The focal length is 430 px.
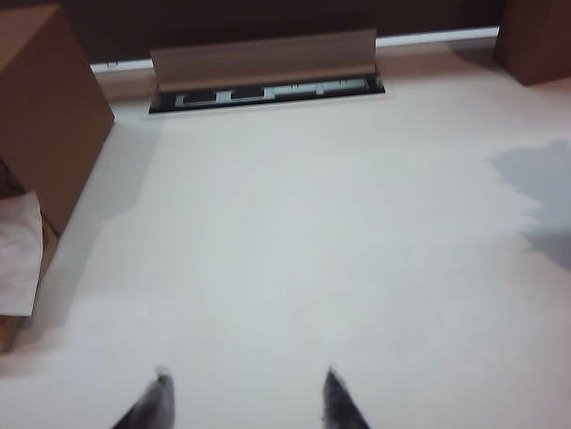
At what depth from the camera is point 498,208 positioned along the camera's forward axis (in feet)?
1.61

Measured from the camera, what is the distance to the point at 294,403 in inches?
14.34

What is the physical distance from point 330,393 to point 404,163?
0.31 m

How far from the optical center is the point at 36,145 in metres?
0.47

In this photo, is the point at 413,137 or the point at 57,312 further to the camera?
the point at 413,137

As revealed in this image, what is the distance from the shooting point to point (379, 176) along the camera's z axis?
54.3 cm

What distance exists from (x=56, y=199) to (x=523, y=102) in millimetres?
641

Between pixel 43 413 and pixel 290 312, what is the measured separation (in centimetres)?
23.1

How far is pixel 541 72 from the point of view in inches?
25.08

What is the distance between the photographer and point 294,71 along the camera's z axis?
73.0 cm

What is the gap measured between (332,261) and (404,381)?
13.9 centimetres

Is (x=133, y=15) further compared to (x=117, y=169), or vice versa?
(x=133, y=15)

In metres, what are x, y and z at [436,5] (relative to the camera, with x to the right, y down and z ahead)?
(0.245, -0.339, 0.691)

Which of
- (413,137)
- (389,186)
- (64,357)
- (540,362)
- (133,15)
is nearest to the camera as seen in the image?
(540,362)

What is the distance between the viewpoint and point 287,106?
0.67m

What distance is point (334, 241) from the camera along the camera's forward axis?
47.7 cm

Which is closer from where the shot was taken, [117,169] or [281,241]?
[281,241]

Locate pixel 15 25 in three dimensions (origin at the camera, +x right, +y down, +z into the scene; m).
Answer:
(-0.318, -0.222, 0.508)

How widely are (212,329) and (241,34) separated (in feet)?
1.66

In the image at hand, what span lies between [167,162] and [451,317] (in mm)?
409

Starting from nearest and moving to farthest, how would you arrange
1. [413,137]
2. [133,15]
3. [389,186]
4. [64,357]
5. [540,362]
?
[540,362], [64,357], [389,186], [413,137], [133,15]

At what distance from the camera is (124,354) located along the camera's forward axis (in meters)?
0.41

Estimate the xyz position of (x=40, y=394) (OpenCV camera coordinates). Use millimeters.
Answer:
(-219, 160, 388)
